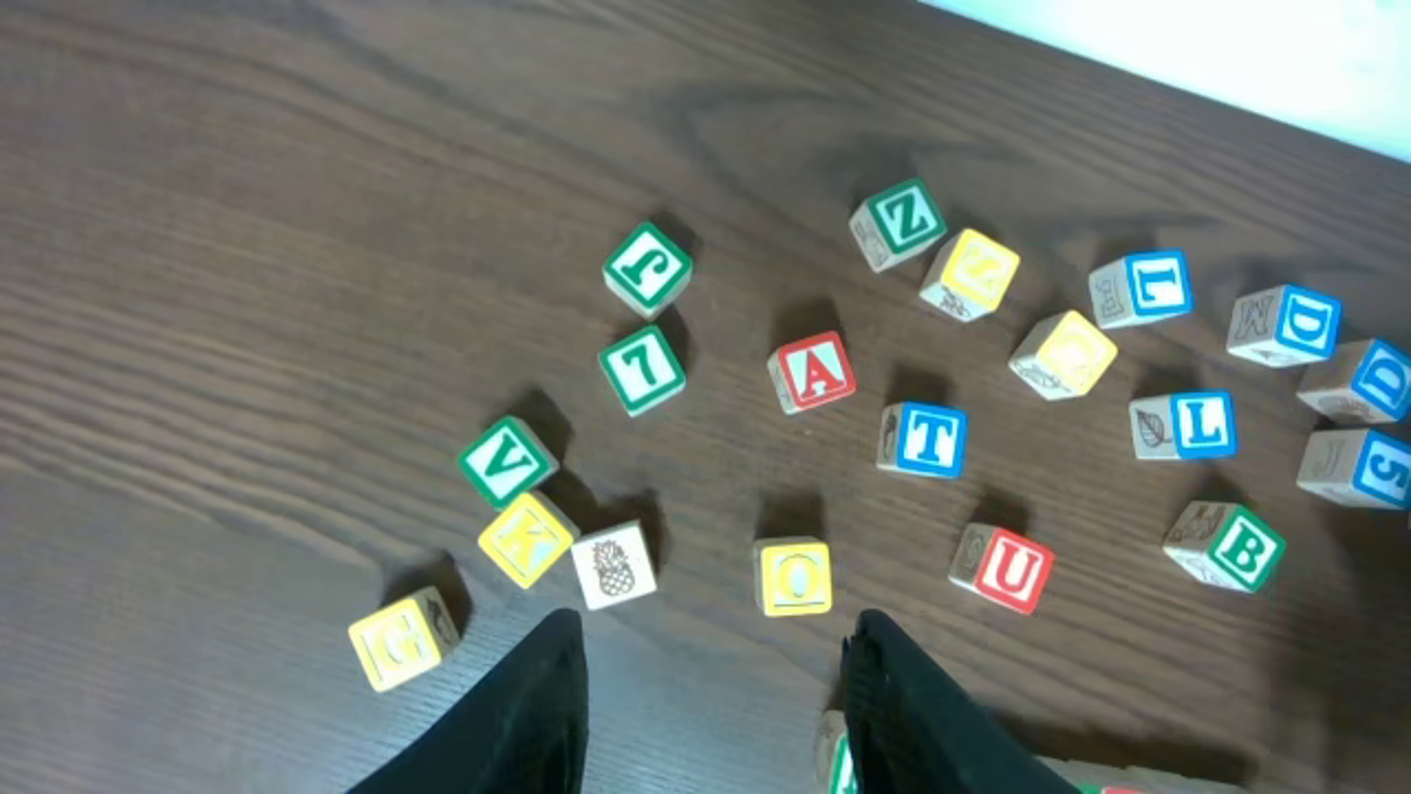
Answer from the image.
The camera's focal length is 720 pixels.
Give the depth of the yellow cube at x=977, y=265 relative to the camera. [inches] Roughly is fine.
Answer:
13 inches
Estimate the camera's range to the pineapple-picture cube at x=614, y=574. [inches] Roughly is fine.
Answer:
12 inches
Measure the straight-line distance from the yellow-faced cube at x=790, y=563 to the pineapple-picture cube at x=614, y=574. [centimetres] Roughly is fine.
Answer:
8 centimetres
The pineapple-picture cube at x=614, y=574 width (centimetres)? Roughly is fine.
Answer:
3 centimetres
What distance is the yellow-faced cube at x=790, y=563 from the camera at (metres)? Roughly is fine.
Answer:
0.31 metres
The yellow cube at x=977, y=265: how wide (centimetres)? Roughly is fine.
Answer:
4 centimetres
